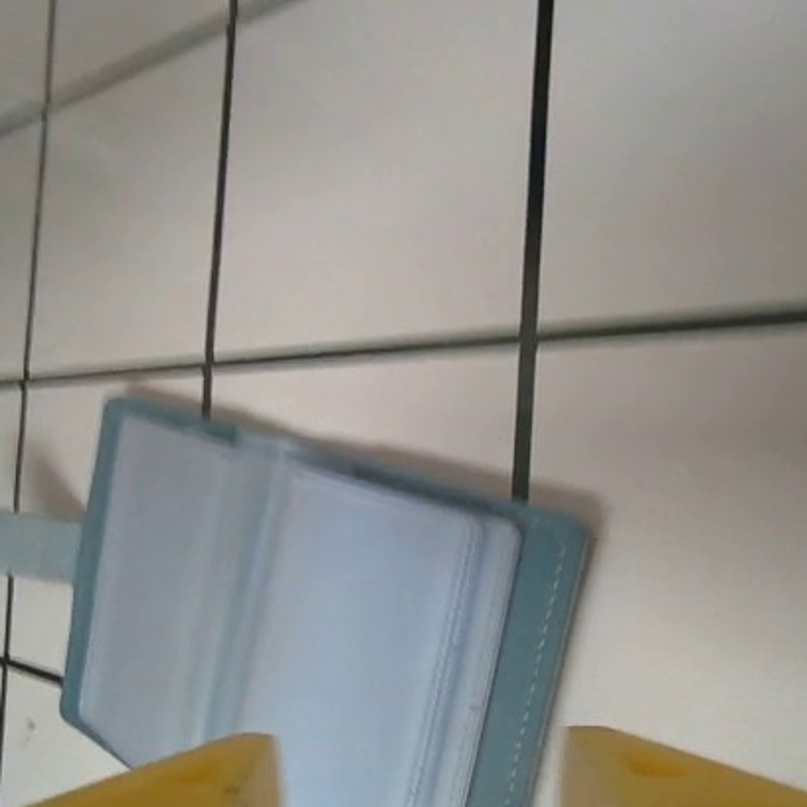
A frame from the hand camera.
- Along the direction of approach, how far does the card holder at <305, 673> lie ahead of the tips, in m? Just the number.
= 0.075
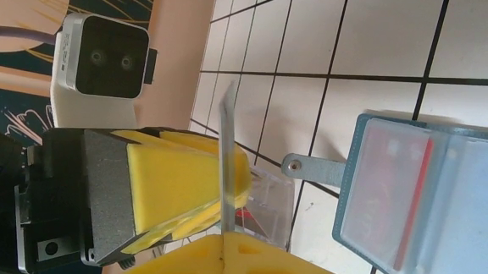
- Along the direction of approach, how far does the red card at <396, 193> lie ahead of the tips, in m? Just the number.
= 0.109
